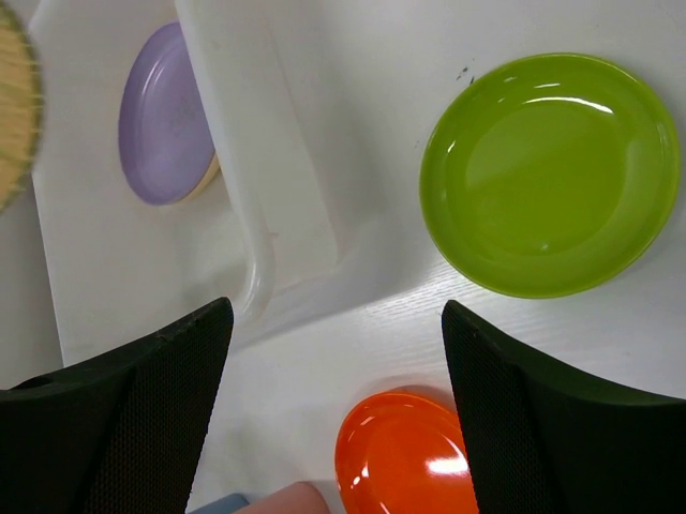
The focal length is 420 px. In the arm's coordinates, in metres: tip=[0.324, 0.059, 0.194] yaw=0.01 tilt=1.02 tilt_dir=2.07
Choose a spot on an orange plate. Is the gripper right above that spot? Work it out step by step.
Orange plate: pixel (401, 463)
Spot straight below the gripper: (494, 280)
Error right in the picture ≈ -0.076 m
Error up in the picture ≈ -0.152 m
Picture right, in the arm's axes = (cos(yaw), sin(yaw)) = (cos(0.01), sin(0.01)) = (1.000, 0.010)
Picture up, in the arm's axes = (-sin(yaw), cos(yaw)) = (-0.010, 1.000)
Move = error right · picture right + error up · picture up = -0.076 · (1.000, 0.010) + (-0.152) · (-0.010, 1.000) = (-0.074, -0.153) m
New position = tip + move = (0.324, 0.059) + (-0.074, -0.153) = (0.250, -0.094) m
Distance to move = √((-0.074)² + (-0.153)²) = 0.170 m
Lined up (within 0.02 m)? 0.170 ≥ 0.02, so no
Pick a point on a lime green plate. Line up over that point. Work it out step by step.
Lime green plate: pixel (549, 181)
Spot straight below the gripper: (494, 280)
Error right in the picture ≈ 0.032 m
Error up in the picture ≈ 0.064 m
Picture right, in the arm's axes = (cos(yaw), sin(yaw)) = (cos(0.01), sin(0.01)) = (1.000, 0.010)
Picture up, in the arm's axes = (-sin(yaw), cos(yaw)) = (-0.010, 1.000)
Move = error right · picture right + error up · picture up = 0.032 · (1.000, 0.010) + 0.064 · (-0.010, 1.000) = (0.031, 0.064) m
New position = tip + move = (0.324, 0.059) + (0.031, 0.064) = (0.355, 0.123) m
Distance to move = √(0.031² + 0.064²) = 0.071 m
Lined up before moving (within 0.02 m)? 0.071 ≥ 0.02, so no
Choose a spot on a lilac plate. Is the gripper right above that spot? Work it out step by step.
Lilac plate: pixel (165, 139)
Spot straight below the gripper: (494, 280)
Error right in the picture ≈ -0.381 m
Error up in the picture ≈ 0.147 m
Picture right, in the arm's axes = (cos(yaw), sin(yaw)) = (cos(0.01), sin(0.01)) = (1.000, 0.010)
Picture up, in the arm's axes = (-sin(yaw), cos(yaw)) = (-0.010, 1.000)
Move = error right · picture right + error up · picture up = -0.381 · (1.000, 0.010) + 0.147 · (-0.010, 1.000) = (-0.382, 0.143) m
New position = tip + move = (0.324, 0.059) + (-0.382, 0.143) = (-0.058, 0.202) m
Distance to move = √((-0.382)² + 0.143²) = 0.408 m
Lined up (within 0.02 m)? 0.408 ≥ 0.02, so no
